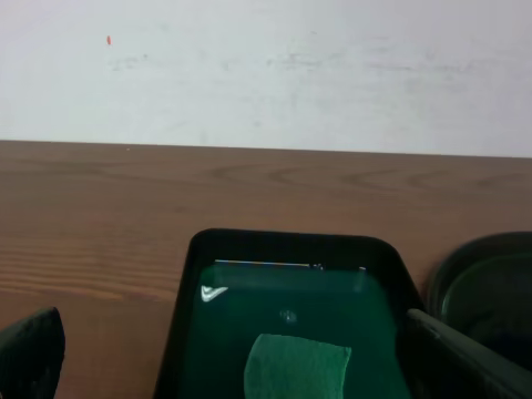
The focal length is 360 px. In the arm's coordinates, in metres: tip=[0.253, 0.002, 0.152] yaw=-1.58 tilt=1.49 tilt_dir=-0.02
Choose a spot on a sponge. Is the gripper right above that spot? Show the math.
Sponge: pixel (300, 366)
Going straight down, the gripper lands: below the image
Gap right in the image ≈ 0.051 m
Gap up in the image ≈ 0.080 m
Image right, in the arm's axes = (cos(yaw), sin(yaw)) = (cos(-1.58), sin(-1.58)) = (-0.009, -1.000)
Image up, in the arm's axes = (-sin(yaw), cos(yaw)) = (1.000, -0.009)
Move = gap right × image right + gap up × image up = 0.051 × (-0.009, -1.000) + 0.080 × (1.000, -0.009) = (0.080, -0.052) m
Goal = tip + move = (0.253, 0.002) + (0.080, -0.052) = (0.333, -0.050) m
Length of the move = √(0.080² + (-0.052)²) = 0.095 m
Lined up (within 0.02 m)? 0.095 ≥ 0.02, so no
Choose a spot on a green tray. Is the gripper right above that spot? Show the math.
Green tray: pixel (295, 272)
Going straight down, the gripper lands: below the image
Gap right in the image ≈ 0.069 m
Gap up in the image ≈ 0.198 m
Image right, in the arm's axes = (cos(yaw), sin(yaw)) = (cos(-1.58), sin(-1.58)) = (-0.009, -1.000)
Image up, in the arm's axes = (-sin(yaw), cos(yaw)) = (1.000, -0.009)
Move = gap right × image right + gap up × image up = 0.069 × (-0.009, -1.000) + 0.198 × (1.000, -0.009) = (0.197, -0.071) m
Goal = tip + move = (0.253, 0.002) + (0.197, -0.071) = (0.450, -0.069) m
Length of the move = √(0.197² + (-0.071)²) = 0.209 m
Lined up (within 0.02 m)? 0.209 ≥ 0.02, so no
